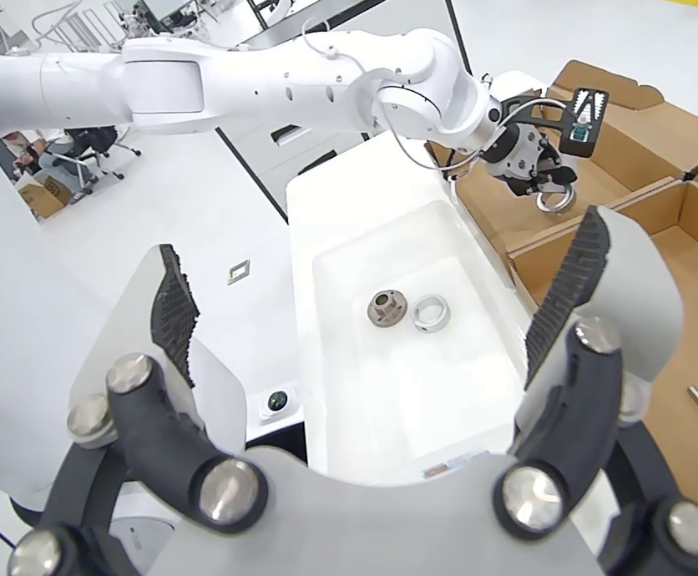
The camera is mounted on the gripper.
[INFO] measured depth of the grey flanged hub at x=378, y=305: 557 millimeters
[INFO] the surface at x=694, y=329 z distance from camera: 365 millimeters
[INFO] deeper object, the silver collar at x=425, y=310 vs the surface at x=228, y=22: The surface at x=228, y=22
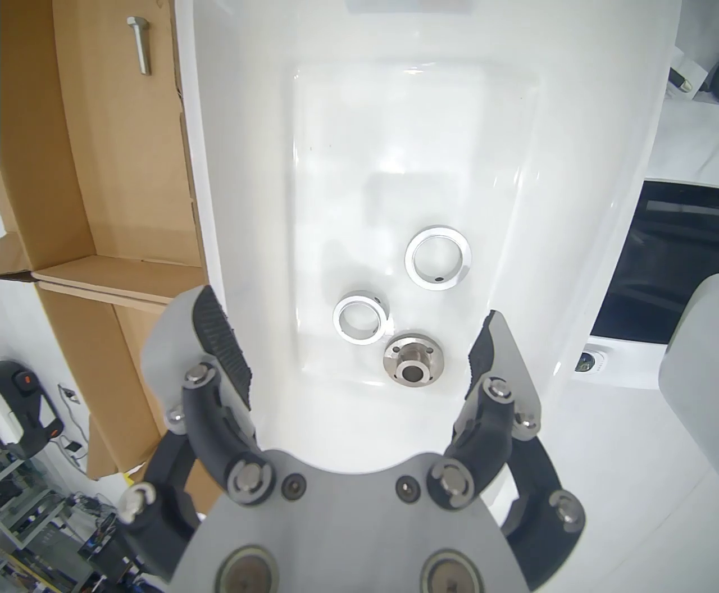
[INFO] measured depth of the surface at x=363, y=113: 188 millimeters
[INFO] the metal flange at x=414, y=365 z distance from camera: 241 millimeters
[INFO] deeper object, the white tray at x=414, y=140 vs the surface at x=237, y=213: The surface at x=237, y=213
